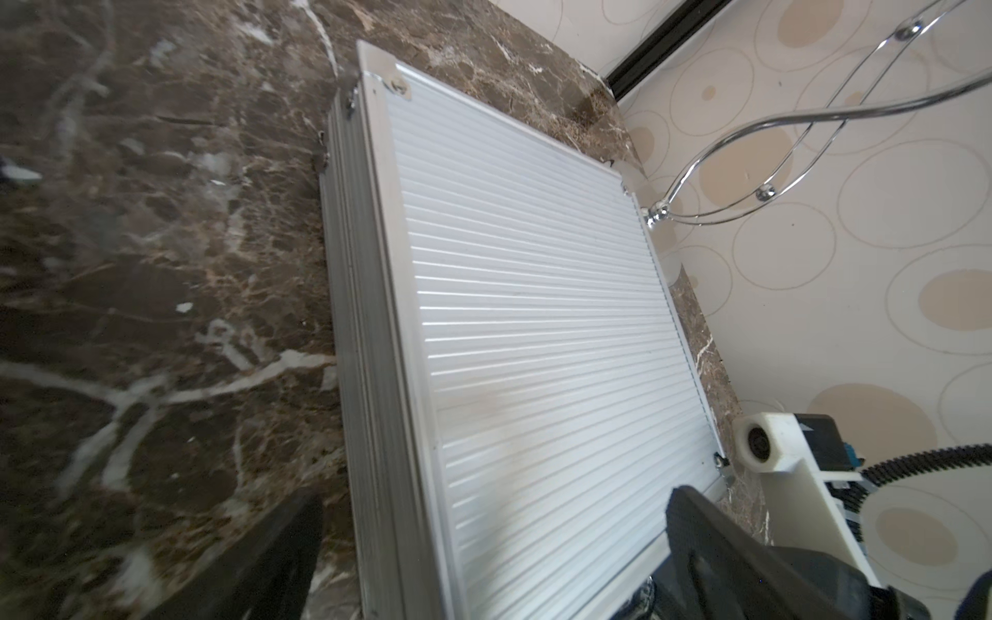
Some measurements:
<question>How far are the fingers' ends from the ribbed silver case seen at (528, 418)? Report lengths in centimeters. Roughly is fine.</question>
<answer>Approximately 4 cm</answer>
